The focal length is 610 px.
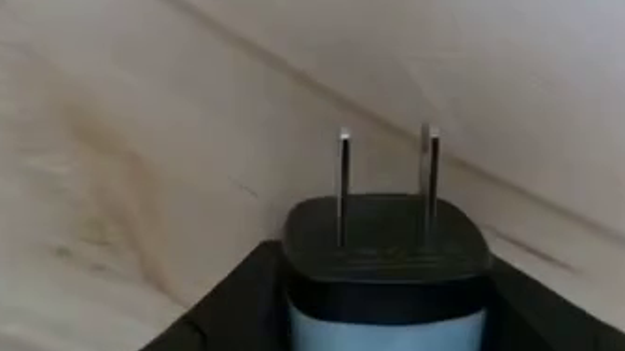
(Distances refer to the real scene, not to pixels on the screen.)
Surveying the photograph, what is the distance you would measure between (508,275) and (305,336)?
0.032m

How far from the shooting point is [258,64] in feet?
0.319

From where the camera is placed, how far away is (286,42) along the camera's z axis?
9.6cm

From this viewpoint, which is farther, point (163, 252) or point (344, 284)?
point (163, 252)

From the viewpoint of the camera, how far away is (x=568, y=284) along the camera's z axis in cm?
11.0

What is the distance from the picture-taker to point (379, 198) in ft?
0.330

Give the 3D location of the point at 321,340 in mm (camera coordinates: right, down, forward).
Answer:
(1, 23, 86)

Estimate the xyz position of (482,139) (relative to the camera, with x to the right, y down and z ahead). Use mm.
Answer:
(28, -6, 101)

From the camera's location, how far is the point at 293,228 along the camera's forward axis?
94 mm

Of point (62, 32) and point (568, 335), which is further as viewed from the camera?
point (62, 32)

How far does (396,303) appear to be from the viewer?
0.083 metres

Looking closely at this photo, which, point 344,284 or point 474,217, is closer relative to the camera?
point 344,284

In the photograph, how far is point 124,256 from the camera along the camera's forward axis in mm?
109

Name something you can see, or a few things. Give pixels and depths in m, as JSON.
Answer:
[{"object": "two-pronged plug adapter", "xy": [387, 318], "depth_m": 0.083}]

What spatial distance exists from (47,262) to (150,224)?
0.021 meters

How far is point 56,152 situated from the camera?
10.2 cm

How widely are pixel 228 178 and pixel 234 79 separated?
0.056 ft
